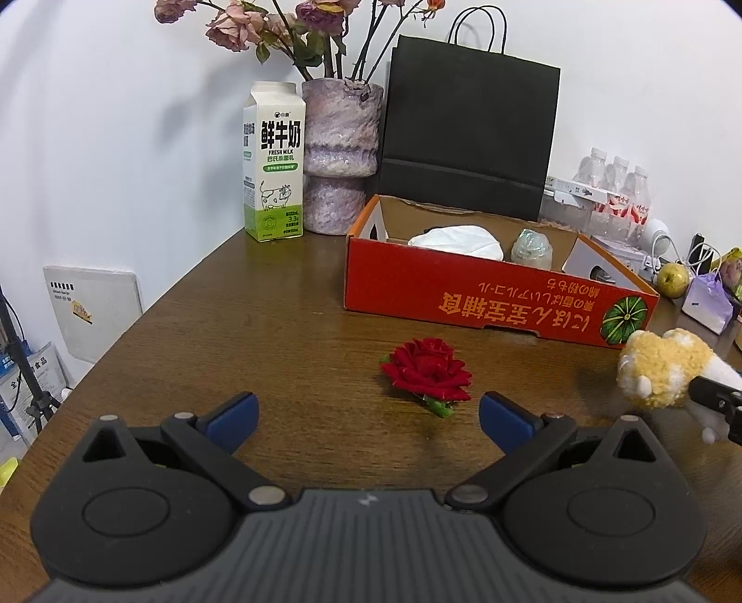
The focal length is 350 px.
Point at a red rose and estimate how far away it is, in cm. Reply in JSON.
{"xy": [427, 369], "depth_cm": 20.8}
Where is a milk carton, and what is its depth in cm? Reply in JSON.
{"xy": [274, 163], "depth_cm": 43.0}
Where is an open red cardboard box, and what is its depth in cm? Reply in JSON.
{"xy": [487, 297], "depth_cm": 29.4}
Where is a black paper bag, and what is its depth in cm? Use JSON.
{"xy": [469, 125], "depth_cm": 43.6}
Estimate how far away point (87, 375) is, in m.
0.199
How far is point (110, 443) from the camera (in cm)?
7.1
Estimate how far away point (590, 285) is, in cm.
27.2
